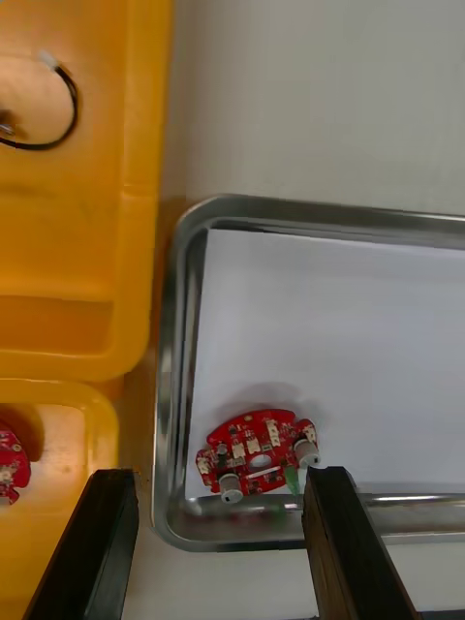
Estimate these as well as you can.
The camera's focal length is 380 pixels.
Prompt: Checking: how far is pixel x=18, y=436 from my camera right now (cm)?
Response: around 26.4cm

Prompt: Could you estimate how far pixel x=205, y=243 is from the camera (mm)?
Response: around 236mm

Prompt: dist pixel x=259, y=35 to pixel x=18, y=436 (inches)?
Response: around 11.7in

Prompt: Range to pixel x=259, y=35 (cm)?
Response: around 21.1cm

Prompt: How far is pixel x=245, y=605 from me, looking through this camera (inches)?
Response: around 13.8in

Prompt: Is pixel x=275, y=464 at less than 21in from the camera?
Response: yes

